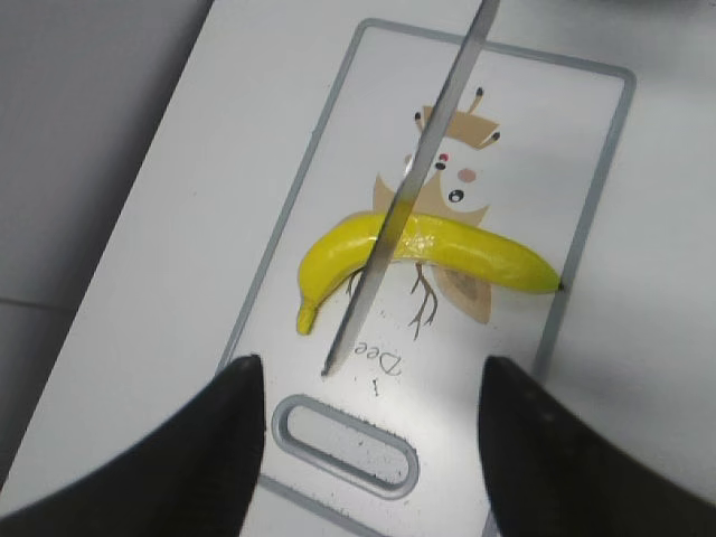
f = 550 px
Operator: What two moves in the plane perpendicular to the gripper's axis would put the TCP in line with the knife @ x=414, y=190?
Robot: Right by 3.5 centimetres; down by 2.6 centimetres
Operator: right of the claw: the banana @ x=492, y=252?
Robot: Yep
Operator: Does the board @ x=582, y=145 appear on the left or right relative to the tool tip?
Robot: Right
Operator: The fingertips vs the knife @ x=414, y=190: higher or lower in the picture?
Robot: Lower
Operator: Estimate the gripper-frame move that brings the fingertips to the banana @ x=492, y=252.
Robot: Right by 8.1 centimetres; down by 5.1 centimetres; forward by 23.1 centimetres
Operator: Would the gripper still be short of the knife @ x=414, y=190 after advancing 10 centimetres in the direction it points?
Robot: Yep
